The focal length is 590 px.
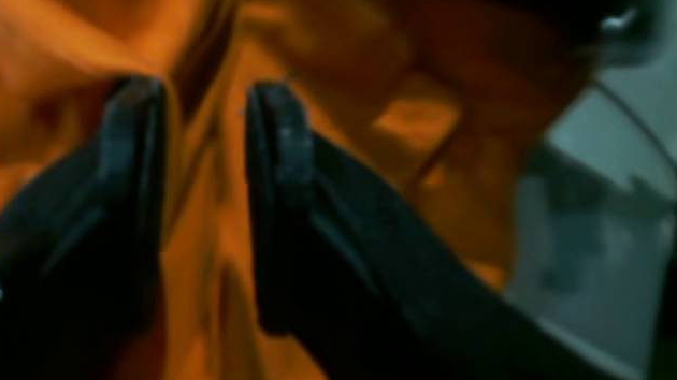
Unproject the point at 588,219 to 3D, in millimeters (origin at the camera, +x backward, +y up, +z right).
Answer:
(-216, -9, 80)

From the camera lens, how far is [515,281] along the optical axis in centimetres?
19.8

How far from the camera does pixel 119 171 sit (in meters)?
0.081

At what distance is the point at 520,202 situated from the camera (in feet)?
0.672

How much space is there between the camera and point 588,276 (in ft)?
0.694

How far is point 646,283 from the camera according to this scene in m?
0.224

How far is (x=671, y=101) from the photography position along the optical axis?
0.826 feet

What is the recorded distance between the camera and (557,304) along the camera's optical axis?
0.204 metres

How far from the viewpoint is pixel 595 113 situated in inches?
9.04

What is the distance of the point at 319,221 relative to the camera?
0.079 m
